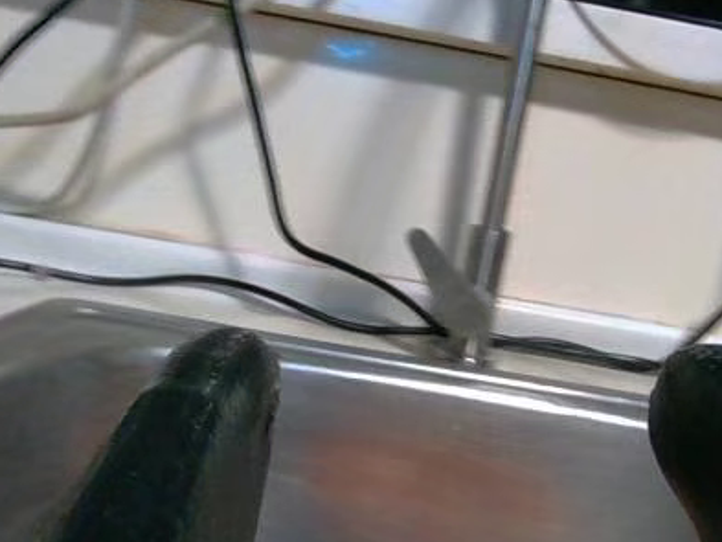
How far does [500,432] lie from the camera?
0.44 meters

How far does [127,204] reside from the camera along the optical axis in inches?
21.30

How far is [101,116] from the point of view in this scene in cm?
52.5

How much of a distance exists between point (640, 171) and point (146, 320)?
13.66 inches

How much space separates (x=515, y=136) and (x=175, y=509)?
0.41 m

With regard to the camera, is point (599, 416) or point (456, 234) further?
point (456, 234)

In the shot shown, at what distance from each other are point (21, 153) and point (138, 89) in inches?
3.82

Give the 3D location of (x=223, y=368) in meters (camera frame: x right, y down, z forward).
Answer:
(-0.016, 0.011, 0.087)

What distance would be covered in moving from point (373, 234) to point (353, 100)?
0.310 feet

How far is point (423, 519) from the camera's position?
44.6 centimetres

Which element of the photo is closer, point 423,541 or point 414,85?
point 423,541

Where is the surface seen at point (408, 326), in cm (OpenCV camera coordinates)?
(3.4, 3.9, 51.7)

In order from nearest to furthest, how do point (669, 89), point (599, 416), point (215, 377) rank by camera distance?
point (215, 377) < point (599, 416) < point (669, 89)

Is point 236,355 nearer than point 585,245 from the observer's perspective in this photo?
Yes

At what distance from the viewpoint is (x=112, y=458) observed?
6.9cm

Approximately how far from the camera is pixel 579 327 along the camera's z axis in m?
0.53

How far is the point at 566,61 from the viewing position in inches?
18.71

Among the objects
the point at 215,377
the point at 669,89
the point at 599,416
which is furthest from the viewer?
the point at 669,89

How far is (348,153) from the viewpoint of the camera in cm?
52.3

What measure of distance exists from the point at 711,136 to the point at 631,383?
0.596 feet

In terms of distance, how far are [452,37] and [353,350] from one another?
0.697 feet

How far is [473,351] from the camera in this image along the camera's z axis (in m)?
0.46

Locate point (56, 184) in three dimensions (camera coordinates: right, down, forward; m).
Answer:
(-0.216, -0.061, 0.541)
